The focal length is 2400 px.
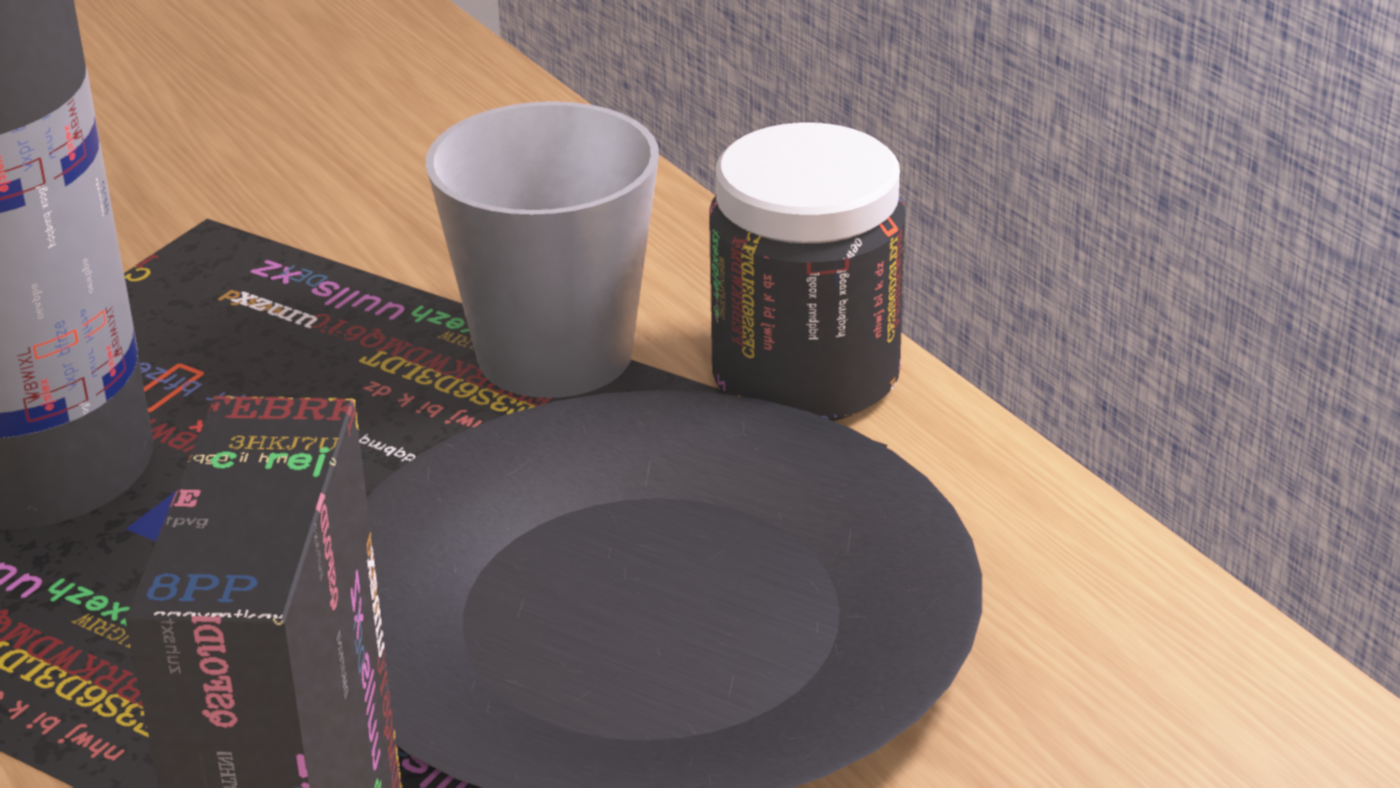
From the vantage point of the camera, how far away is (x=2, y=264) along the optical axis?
79.8cm

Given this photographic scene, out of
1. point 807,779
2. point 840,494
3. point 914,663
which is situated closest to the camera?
point 807,779

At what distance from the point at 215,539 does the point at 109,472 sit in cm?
30.0

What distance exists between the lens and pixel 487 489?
0.85 meters

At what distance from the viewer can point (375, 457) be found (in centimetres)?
88.9

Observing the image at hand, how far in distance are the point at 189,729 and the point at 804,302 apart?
349 mm

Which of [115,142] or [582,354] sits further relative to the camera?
[115,142]

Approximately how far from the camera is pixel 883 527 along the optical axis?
828 mm

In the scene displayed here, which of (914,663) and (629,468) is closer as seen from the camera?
(914,663)

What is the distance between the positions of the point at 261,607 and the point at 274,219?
19.75 inches

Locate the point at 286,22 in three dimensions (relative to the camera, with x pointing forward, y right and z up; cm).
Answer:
(119.9, -20.7, 18.6)

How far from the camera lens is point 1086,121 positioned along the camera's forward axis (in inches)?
49.70

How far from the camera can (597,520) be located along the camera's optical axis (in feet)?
2.78

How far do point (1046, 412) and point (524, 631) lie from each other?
641 mm

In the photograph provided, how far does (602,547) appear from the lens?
2.741ft

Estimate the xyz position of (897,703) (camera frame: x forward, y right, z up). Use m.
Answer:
(0.748, 0.062, -0.097)

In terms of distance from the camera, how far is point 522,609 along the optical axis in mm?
808

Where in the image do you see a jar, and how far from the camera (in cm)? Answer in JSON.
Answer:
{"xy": [807, 269], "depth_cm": 85.6}
